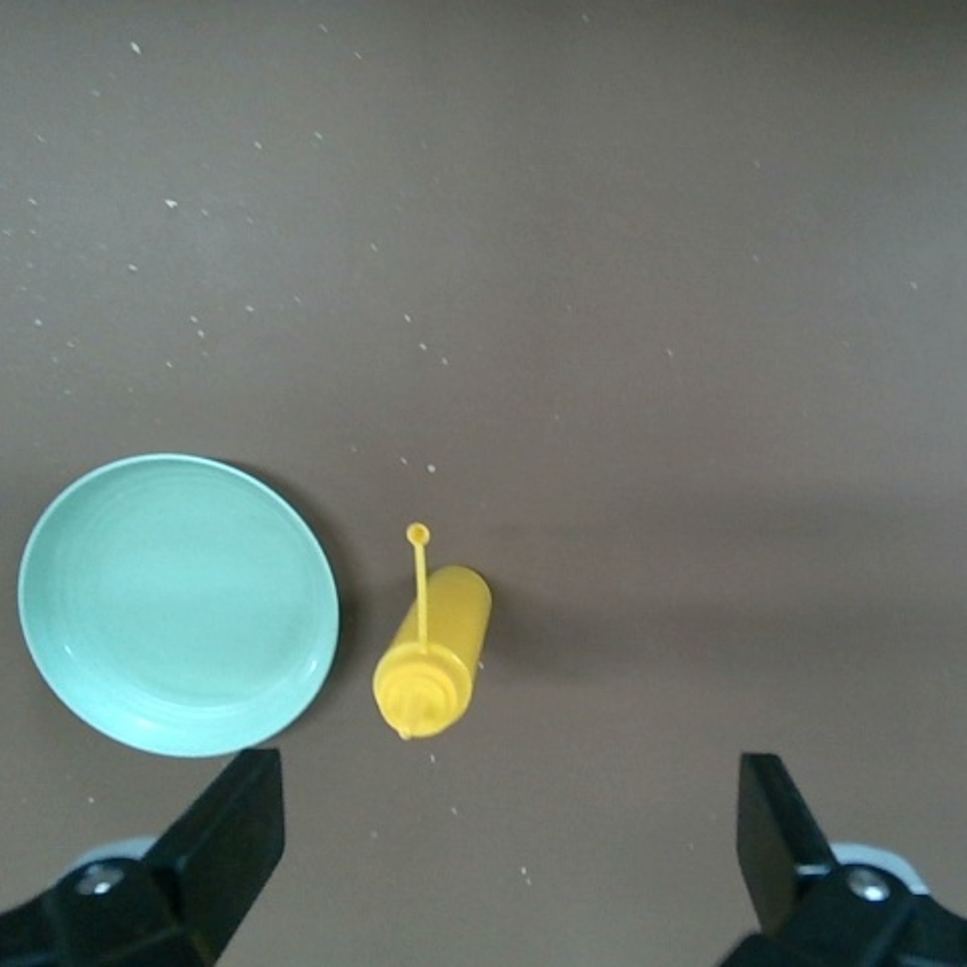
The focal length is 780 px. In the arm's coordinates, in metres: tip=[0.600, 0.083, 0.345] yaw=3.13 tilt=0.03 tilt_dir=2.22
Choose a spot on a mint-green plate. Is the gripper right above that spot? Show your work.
Mint-green plate: pixel (182, 613)
Spot straight below the gripper: (536, 503)
Error right in the image ≈ -0.233 m
Error up in the image ≈ -0.069 m
Image right, in the arm's axes = (cos(yaw), sin(yaw)) = (cos(3.13), sin(3.13)) = (-1.000, 0.012)
Image up, in the arm's axes = (-sin(yaw), cos(yaw)) = (-0.012, -1.000)
Move = error right × image right + error up × image up = -0.233 × (-1.000, 0.012) + (-0.069) × (-0.012, -1.000) = (0.234, 0.066) m
Target = tip + move = (0.600, 0.083) + (0.234, 0.066) = (0.834, 0.149) m
Distance to move = √(0.234² + 0.066²) = 0.243 m
Lined up (within 0.02 m)? 0.243 ≥ 0.02, so no
